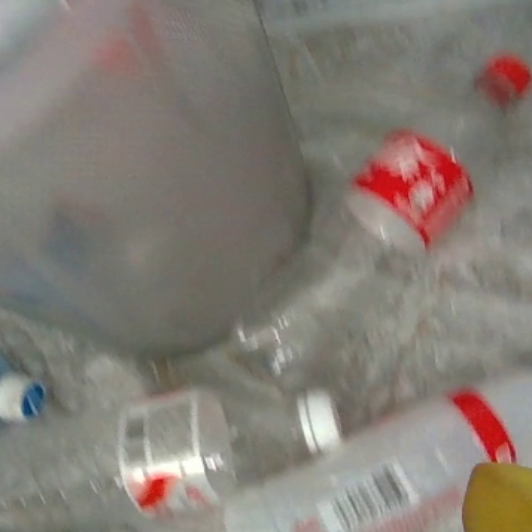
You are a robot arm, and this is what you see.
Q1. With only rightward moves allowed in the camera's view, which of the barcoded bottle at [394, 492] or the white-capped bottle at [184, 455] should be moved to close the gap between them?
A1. the white-capped bottle

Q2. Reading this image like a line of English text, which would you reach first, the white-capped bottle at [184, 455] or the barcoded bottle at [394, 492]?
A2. the white-capped bottle

